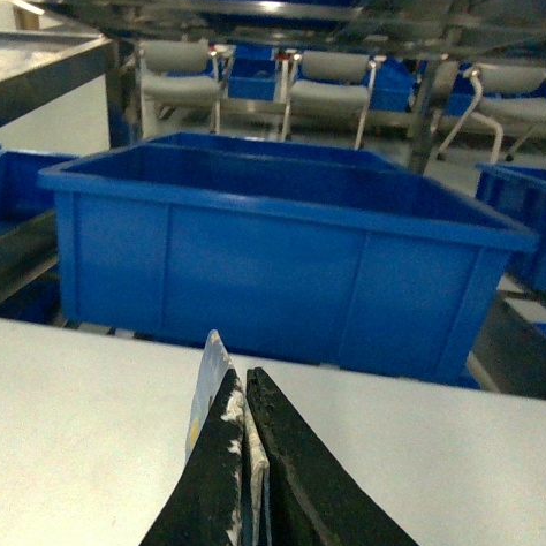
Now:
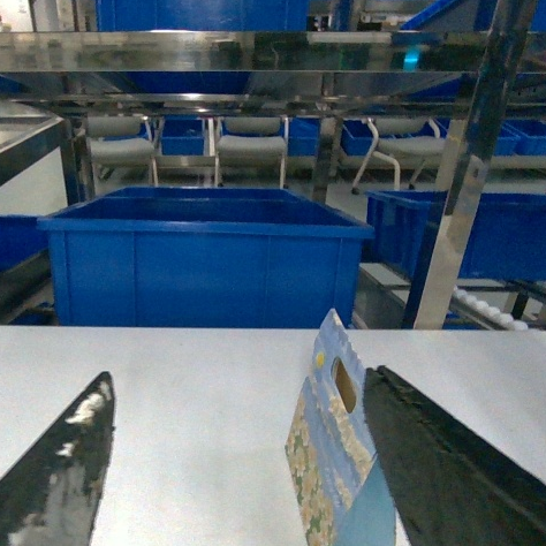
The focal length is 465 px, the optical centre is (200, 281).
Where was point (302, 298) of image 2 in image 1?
[401, 324]
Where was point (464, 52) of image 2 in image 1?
out of view
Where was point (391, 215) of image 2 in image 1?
[517, 202]
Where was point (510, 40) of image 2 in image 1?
out of view
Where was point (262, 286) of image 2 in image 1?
[345, 299]
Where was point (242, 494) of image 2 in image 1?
out of view
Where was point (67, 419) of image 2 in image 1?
on the gripper
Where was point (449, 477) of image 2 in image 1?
on the gripper
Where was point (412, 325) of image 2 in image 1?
out of view
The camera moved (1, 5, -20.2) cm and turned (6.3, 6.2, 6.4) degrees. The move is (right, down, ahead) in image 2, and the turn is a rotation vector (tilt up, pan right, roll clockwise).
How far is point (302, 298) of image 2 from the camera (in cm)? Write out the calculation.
Same point in image 1: (401, 324)
Lens distortion: small
With the camera's turn undone = (401, 324) rotated by (-6.3, -6.2, -6.4) degrees = (352, 354)
Parallax in y = 354 - 298 = 56 px
Pixels from centre = 354 - 281 = 73 px
Depth = (focal length * move down - pixels from centre * move ahead) / parallax = (465 * 5 - 73 * (-20.2)) / 56 = (2325 - (-1474.6)) / 56 = 3799.6 / 56 = 67.8 cm
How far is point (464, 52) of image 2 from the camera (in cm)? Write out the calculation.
Same point in image 1: out of view, so can't triangulate
Estimated depth ≈ 46.6 cm
